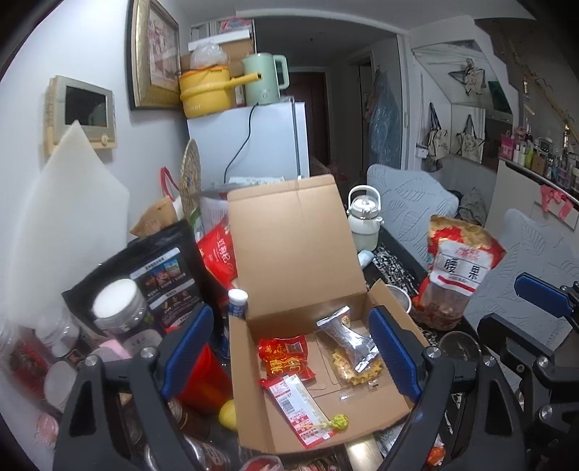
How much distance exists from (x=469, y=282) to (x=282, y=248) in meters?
0.365

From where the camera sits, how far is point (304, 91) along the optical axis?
3.029m

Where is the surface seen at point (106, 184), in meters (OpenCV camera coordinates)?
(-0.381, -0.128, 0.336)

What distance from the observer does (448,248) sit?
32.0 centimetres

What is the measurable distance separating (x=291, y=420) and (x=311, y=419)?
0.103 ft

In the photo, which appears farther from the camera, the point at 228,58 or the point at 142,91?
the point at 228,58

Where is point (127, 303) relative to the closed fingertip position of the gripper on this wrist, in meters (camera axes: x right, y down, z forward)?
(-0.148, 0.019, 0.029)

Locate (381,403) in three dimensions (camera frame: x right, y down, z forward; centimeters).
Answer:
(15.6, 26.6, 28.0)

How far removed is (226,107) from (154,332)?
2.934ft

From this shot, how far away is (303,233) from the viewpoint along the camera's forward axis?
41.9 centimetres

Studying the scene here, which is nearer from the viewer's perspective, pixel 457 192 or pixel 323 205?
pixel 323 205

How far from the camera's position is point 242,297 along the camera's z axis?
35.7 cm

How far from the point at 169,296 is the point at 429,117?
2225 millimetres

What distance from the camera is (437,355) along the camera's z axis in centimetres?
6.4

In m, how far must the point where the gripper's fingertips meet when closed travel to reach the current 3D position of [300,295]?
0.263

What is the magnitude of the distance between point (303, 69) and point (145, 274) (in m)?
3.846

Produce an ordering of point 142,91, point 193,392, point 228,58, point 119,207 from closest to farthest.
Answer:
1. point 193,392
2. point 119,207
3. point 142,91
4. point 228,58

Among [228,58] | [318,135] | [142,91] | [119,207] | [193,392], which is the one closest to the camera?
[193,392]

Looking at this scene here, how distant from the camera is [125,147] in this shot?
44.1cm

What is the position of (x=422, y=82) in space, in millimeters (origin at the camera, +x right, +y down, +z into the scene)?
(1170, -1426, 1288)

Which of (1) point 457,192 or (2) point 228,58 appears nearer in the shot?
(2) point 228,58

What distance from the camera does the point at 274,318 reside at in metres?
0.379

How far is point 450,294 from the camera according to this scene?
331 millimetres

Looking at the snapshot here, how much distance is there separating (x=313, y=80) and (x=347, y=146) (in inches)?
51.50

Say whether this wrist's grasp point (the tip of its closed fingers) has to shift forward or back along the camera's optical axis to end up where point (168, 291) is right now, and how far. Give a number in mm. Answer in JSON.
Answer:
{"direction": "forward", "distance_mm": 164}

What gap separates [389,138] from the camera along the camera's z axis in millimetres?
1756

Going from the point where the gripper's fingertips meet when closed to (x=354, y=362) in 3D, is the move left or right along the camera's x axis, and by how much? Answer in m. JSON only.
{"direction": "right", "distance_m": 0.107}
